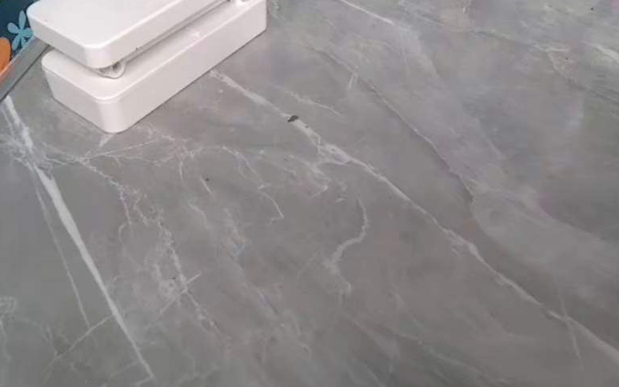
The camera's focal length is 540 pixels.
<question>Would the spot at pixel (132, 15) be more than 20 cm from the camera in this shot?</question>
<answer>Yes.</answer>
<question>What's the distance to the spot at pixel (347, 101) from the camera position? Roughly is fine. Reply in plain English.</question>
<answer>It's roughly 31 cm from the lens.</answer>
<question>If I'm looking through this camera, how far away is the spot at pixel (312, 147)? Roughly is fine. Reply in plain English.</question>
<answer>28 cm from the camera.</answer>
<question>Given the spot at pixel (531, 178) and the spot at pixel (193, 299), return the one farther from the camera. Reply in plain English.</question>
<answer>The spot at pixel (531, 178) is more distant.</answer>
